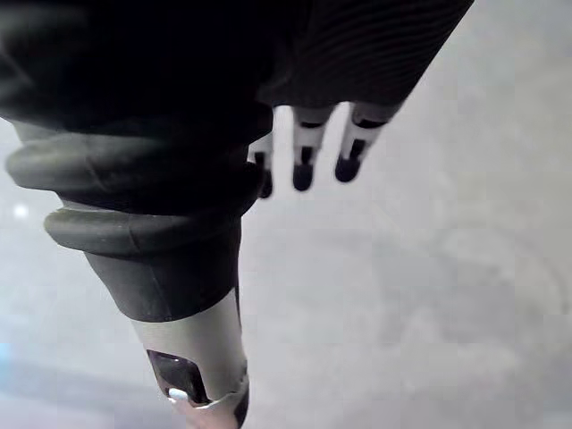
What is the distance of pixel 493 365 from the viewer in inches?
14.10

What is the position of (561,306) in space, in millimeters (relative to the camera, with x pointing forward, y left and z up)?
(405, -433, -126)

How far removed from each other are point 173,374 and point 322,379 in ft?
0.855

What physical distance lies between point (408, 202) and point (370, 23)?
327 mm

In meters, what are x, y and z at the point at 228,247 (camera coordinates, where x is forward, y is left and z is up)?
(0.075, 0.014, -0.006)

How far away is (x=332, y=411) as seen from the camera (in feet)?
0.961

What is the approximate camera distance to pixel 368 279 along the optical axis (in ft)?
1.062

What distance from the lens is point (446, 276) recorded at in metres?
0.355

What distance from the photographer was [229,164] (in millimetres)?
63

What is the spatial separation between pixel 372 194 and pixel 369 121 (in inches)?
8.48

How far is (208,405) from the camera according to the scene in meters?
0.085

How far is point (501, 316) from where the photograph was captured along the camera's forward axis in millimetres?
371

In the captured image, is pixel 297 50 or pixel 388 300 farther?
pixel 388 300

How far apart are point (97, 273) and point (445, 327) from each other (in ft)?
1.305

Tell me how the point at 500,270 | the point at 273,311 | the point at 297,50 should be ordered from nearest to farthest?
1. the point at 297,50
2. the point at 273,311
3. the point at 500,270

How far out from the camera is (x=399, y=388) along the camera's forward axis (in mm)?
318

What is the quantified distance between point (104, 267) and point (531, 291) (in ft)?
1.749

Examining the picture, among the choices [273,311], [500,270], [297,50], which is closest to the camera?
[297,50]

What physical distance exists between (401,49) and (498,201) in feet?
1.424

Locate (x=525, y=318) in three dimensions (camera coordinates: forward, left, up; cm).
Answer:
(38.3, -35.3, -13.5)

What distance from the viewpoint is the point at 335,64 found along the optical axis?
7.3 cm

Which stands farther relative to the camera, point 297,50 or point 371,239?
point 371,239
